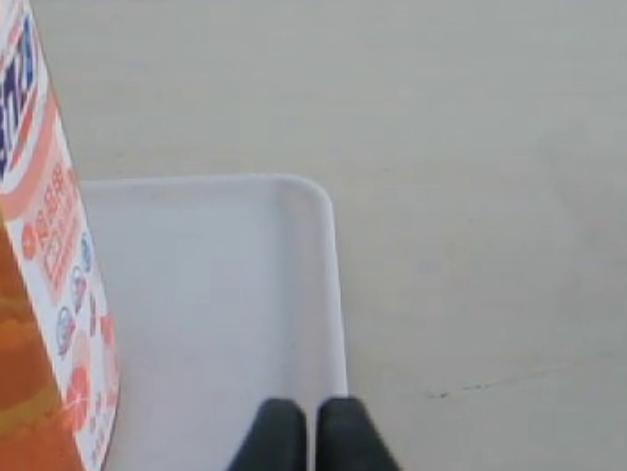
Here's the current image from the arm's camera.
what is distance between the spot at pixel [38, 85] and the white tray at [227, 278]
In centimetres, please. 17.2 centimetres
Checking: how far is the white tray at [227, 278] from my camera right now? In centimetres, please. 42.0 centimetres
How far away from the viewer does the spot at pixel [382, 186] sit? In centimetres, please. 47.7 centimetres
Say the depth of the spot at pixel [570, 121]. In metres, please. 0.522 metres
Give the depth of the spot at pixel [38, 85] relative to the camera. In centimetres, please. 26.7 centimetres
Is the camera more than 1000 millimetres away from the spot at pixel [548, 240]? no
